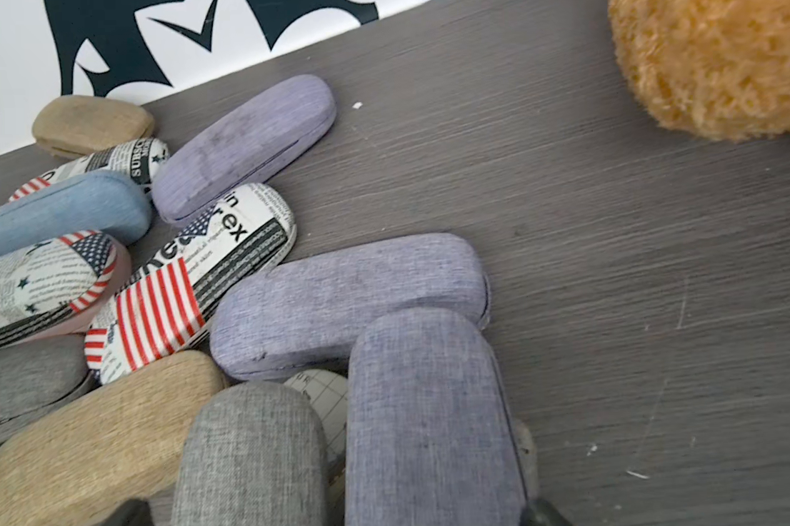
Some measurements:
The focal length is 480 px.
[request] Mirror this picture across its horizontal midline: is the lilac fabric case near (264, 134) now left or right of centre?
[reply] left
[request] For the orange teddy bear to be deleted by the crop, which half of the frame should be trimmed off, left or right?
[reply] right
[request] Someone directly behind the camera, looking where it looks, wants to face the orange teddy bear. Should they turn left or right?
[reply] right
